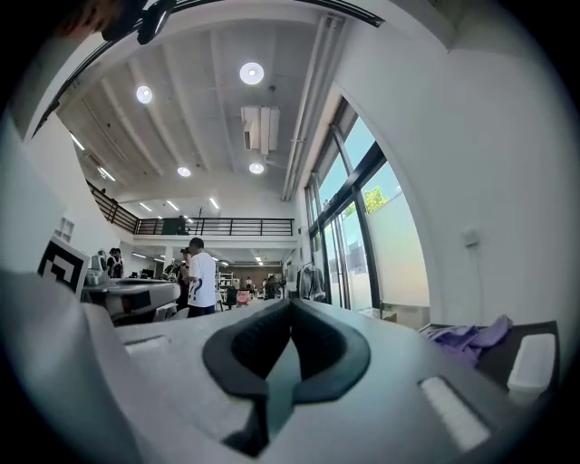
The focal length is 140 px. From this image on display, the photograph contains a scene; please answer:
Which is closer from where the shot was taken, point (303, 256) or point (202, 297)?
point (202, 297)

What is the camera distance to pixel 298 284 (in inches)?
134.14

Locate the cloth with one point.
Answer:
[473,337]

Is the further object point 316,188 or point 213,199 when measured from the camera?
point 213,199

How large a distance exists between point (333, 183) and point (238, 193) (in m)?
3.693

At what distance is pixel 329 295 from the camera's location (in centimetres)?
299.9

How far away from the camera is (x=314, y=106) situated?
98.71 inches

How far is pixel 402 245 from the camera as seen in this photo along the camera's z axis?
1254mm

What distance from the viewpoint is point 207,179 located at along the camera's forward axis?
4807 mm

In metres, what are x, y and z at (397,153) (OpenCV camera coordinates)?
(0.962, -0.702, 0.952)

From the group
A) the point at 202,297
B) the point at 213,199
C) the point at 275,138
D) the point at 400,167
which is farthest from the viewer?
the point at 213,199

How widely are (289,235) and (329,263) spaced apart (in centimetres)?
240.2

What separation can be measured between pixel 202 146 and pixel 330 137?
161.49 inches

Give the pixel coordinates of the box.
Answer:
(532, 360)

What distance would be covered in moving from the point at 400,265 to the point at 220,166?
5.968 metres

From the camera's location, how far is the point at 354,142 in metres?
2.070

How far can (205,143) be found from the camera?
3.682m

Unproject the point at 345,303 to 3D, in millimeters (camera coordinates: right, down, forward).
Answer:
(1013, 1321, 2257)

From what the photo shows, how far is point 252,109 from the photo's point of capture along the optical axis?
272.7cm
